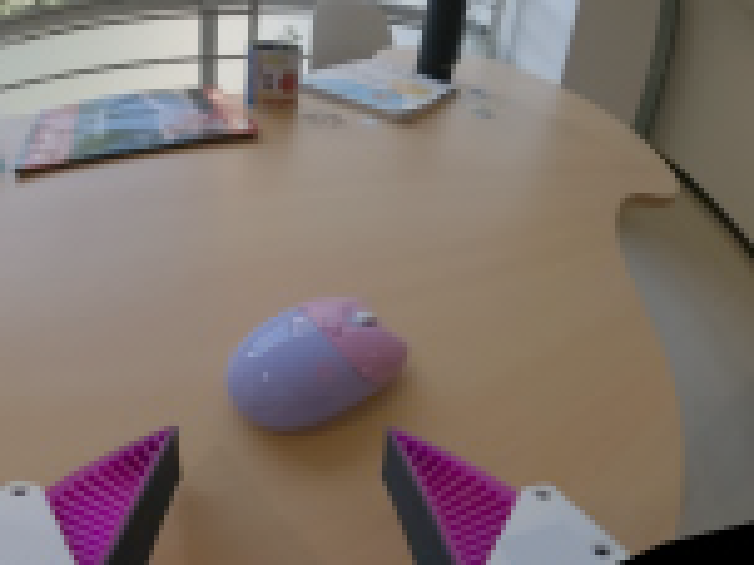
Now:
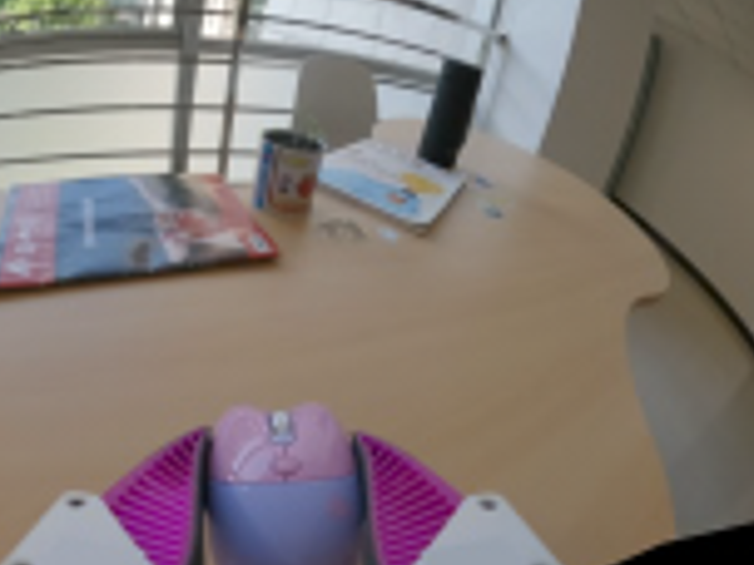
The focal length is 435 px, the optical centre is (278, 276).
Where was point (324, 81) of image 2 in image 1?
[337, 21]
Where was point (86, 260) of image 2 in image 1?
[98, 148]
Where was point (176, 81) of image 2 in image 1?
[199, 34]
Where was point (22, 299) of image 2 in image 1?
[42, 176]
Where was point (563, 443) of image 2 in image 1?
[527, 282]
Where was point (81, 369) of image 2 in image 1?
[82, 211]
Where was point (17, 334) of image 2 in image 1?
[35, 197]
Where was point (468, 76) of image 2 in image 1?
out of view
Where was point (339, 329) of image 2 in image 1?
[305, 181]
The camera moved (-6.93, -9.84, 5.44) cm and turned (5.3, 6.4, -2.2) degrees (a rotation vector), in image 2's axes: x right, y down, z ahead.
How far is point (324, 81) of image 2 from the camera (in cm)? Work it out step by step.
Match in image 1: (337, 21)
Lens distortion: too large to triangulate
Depth ≈ 137.9 cm
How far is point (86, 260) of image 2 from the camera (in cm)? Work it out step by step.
Match in image 1: (98, 148)
Lens distortion: too large to triangulate
Depth ≈ 37.0 cm
